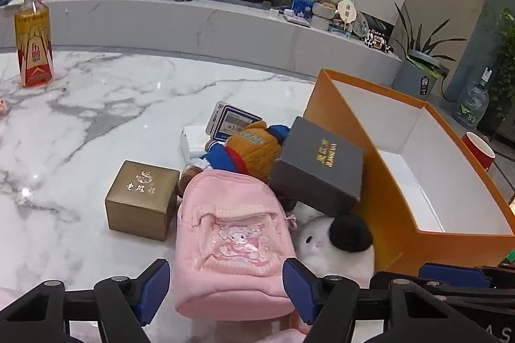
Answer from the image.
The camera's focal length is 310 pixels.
Operator: After spinning the image half a turn, is the orange box at (431,203) on the right-hand side?
Robot: No.
Operator: Say someone nudges the orange box at (431,203) straight toward the middle of the picture. Would it slide left or right?
Robot: Left.
